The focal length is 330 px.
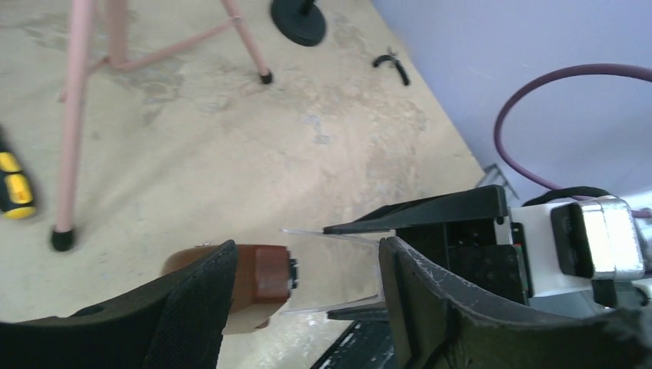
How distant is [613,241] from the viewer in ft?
0.56

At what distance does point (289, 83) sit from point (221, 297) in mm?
473

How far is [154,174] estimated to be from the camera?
390 mm

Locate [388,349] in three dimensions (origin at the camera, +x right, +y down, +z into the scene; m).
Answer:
(0.081, 0.228, 0.464)

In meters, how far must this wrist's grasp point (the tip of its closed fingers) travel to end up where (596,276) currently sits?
0.15

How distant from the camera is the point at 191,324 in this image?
0.305 feet

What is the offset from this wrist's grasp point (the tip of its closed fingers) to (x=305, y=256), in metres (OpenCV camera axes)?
(-0.027, 0.069, 0.307)

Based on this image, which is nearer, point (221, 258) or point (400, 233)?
point (221, 258)

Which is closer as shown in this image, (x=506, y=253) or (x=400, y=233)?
(x=506, y=253)

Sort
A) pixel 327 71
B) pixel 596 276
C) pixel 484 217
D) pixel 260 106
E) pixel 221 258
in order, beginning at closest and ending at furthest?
pixel 221 258
pixel 596 276
pixel 484 217
pixel 260 106
pixel 327 71

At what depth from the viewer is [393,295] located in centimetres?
12.6

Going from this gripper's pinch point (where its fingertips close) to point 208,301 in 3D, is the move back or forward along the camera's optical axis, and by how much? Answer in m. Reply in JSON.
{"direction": "back", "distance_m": 0.040}

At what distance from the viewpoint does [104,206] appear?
1.159 ft

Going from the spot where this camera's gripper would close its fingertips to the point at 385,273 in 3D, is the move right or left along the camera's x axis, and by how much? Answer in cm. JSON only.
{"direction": "right", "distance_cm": 3.1}

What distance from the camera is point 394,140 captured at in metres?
0.63

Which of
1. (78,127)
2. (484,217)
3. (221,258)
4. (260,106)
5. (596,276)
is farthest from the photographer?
(260,106)

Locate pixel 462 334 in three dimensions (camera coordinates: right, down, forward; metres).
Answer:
(0.027, 0.030, 0.067)

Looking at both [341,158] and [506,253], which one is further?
[341,158]

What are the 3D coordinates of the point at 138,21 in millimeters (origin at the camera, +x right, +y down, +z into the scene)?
(-262, -226, 444)

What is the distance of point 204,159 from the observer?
427 mm

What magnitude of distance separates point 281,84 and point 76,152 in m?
0.32

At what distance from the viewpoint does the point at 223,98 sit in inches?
18.53

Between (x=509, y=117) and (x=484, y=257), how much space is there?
578mm

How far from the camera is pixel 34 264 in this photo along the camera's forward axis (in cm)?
30.9

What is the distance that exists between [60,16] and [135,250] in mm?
299

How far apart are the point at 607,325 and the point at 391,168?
1.865 feet

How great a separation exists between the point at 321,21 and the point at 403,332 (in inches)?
24.34
